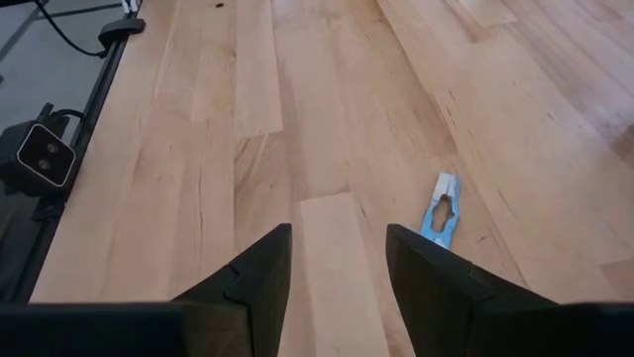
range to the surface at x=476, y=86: 30.2cm
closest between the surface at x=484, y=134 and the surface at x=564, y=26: the surface at x=484, y=134
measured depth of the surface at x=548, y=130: 26.2cm
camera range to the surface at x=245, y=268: 7.2cm
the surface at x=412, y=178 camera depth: 25.0cm
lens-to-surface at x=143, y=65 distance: 38.9cm
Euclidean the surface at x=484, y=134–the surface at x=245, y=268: 25.9cm
